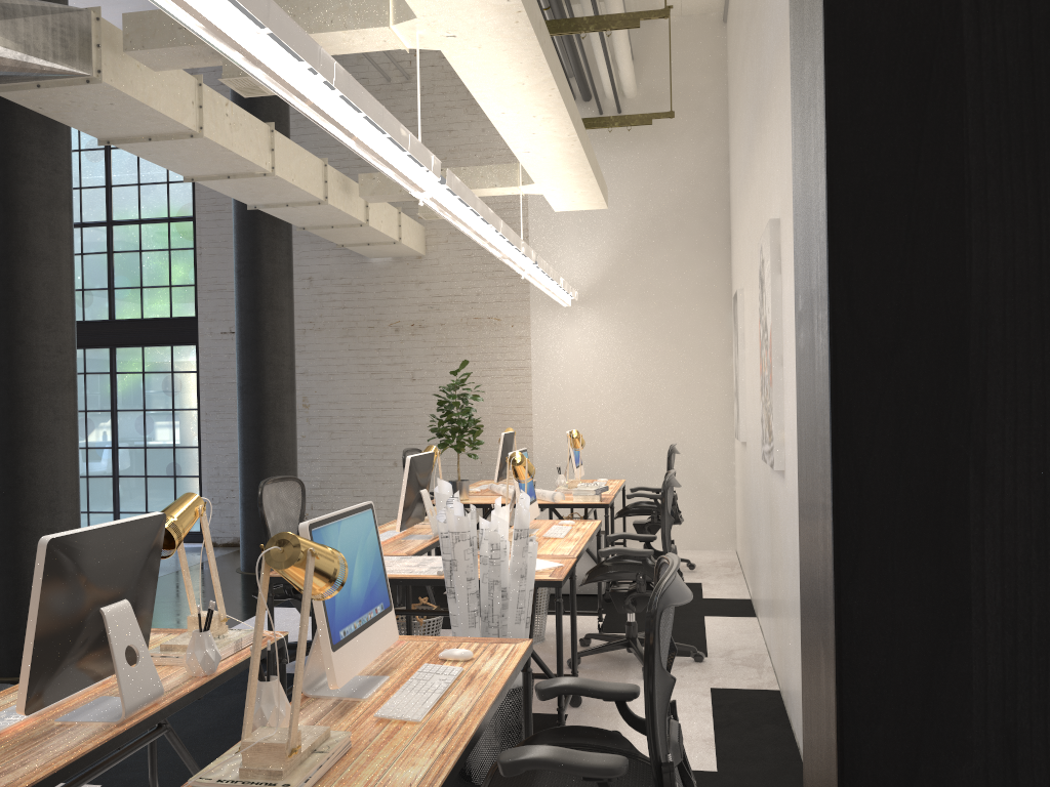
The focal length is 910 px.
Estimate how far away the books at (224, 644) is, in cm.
286.6
